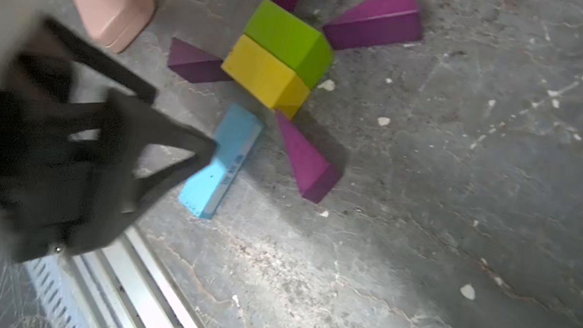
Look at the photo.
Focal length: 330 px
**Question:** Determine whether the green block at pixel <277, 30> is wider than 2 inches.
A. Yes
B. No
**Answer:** B. No

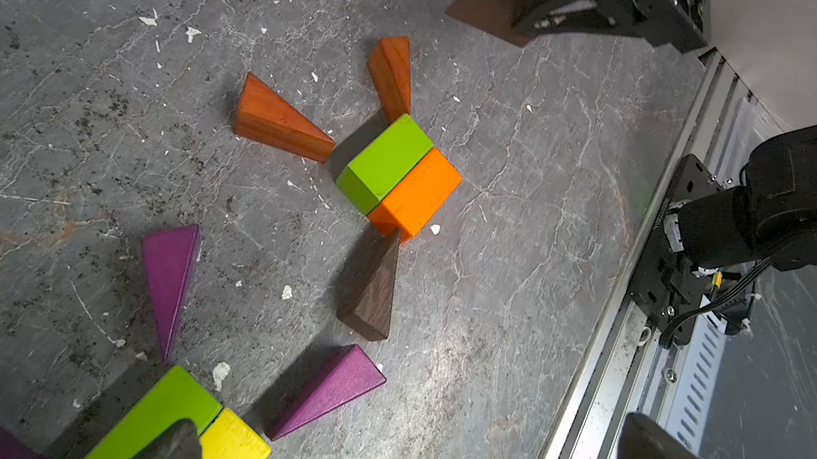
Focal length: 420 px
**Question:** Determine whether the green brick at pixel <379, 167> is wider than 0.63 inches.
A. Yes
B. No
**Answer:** A. Yes

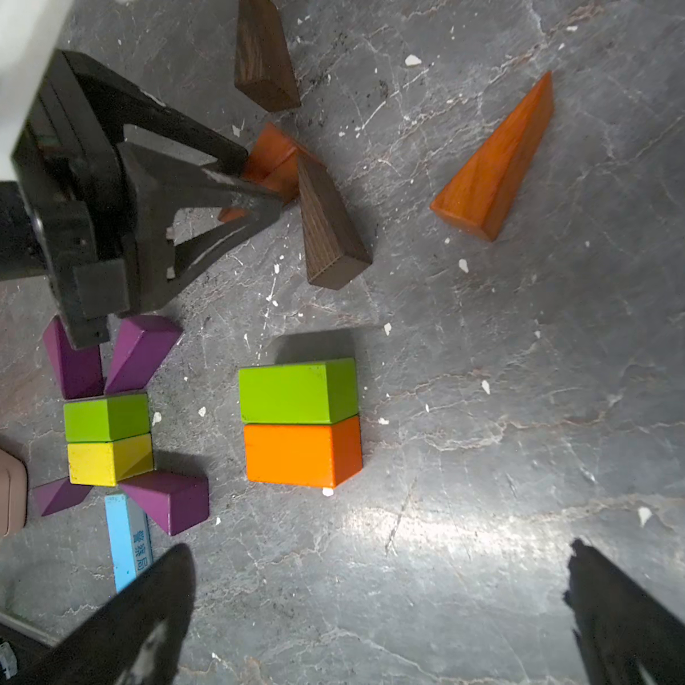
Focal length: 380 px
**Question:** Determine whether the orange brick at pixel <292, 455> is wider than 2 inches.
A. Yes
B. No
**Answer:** B. No

